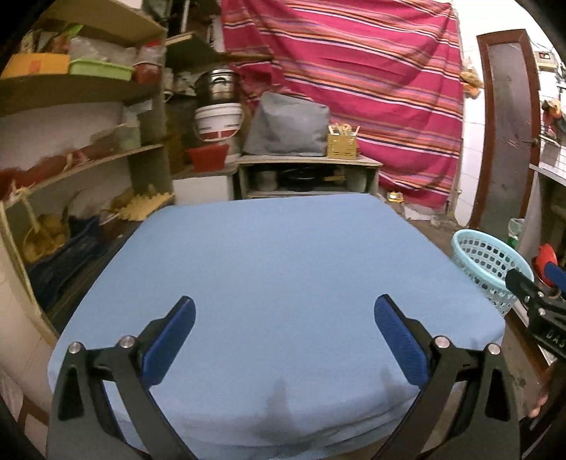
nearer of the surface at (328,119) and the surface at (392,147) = The surface at (328,119).
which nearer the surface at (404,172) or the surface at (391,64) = The surface at (391,64).
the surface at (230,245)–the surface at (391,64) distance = 62.1in.
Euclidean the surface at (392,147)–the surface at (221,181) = 46.8in.
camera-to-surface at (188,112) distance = 44.8in.
